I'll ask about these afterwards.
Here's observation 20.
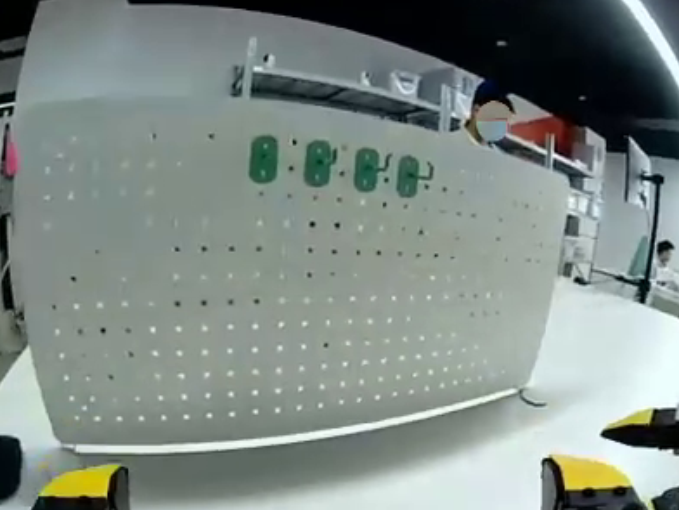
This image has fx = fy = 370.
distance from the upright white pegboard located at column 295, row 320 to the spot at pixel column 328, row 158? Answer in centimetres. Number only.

16.5

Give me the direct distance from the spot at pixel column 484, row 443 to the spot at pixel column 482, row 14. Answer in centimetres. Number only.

323.8

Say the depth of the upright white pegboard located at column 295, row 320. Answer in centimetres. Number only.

36.8

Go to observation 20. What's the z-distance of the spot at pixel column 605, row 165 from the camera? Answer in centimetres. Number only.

432.9

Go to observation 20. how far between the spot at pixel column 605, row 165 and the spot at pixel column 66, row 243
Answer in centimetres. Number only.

602.2

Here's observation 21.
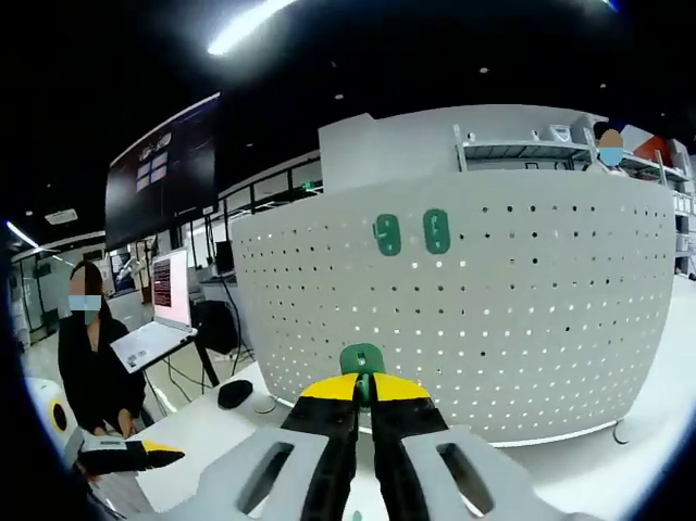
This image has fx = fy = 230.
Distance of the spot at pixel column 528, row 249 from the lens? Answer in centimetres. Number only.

18.1

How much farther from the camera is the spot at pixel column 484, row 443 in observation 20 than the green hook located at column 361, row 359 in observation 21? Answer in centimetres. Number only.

28.5

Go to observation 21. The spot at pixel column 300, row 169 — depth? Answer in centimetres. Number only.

377.3

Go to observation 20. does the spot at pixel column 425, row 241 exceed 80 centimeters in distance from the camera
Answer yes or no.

no

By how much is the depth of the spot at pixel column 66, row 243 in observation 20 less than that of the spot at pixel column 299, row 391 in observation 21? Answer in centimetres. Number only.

9.7

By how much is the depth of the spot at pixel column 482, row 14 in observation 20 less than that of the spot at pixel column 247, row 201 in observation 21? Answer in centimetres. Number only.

190.1

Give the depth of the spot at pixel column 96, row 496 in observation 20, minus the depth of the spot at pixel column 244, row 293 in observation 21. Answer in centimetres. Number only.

-31.2

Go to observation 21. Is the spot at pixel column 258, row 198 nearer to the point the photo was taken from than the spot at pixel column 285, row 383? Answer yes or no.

no

